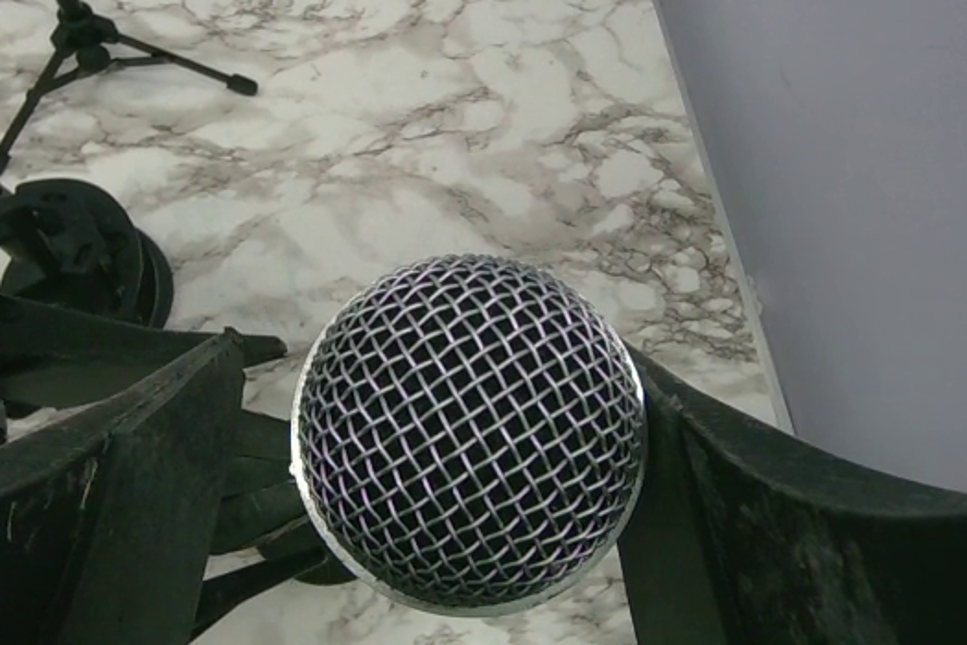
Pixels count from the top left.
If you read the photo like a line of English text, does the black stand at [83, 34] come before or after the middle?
Before.
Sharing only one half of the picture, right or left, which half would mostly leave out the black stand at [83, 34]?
Right.
